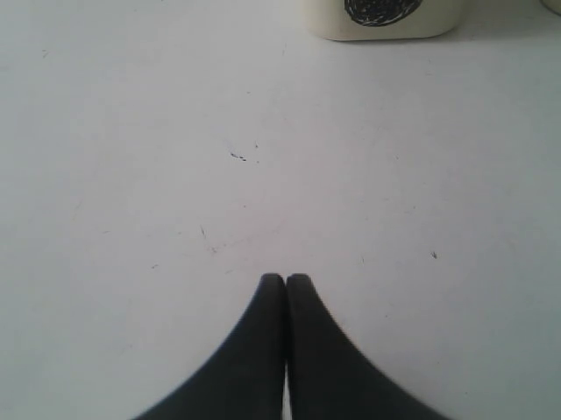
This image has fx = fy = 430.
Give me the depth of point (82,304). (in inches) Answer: 9.4
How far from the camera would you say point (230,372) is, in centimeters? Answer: 7.2
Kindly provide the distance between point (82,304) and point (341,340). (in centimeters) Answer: 19.9
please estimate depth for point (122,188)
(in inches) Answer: 11.7
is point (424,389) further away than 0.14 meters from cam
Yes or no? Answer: yes
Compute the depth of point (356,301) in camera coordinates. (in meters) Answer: 0.229
